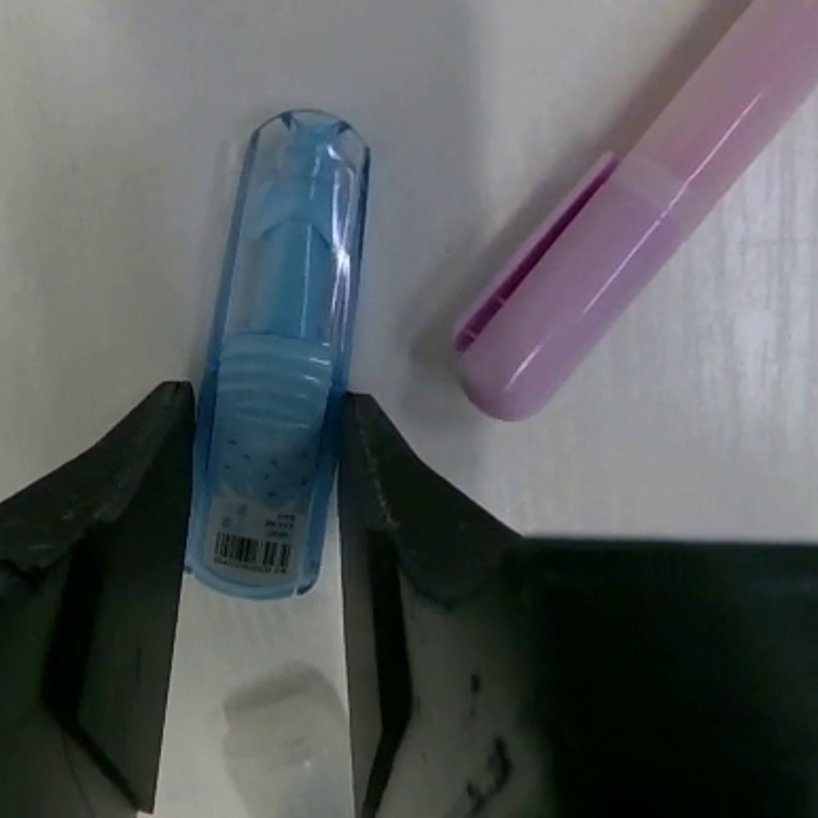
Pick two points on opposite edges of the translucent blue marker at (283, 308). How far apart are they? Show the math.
Actual span ~ 8.2 cm
Opposite edges: (247, 597), (309, 114)
Apparent span = sqrt((309 - 247)**2 + (597 - 114)**2) = 487 px
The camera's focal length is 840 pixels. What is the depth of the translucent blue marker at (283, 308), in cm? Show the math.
Distance from the camera = focal length * actual span / apparent span = 840 * 8.2 / 487 = 14.1 cm
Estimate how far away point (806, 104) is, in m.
0.138
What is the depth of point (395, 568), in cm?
7.3
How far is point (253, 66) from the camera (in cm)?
13.9
